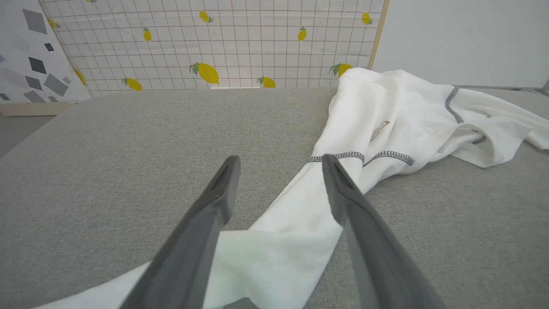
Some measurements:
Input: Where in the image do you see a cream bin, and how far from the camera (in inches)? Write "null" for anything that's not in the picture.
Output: null
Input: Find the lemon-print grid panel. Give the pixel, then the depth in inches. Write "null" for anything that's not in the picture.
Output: 206,43, 32.2 inches
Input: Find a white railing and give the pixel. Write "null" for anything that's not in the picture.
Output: null
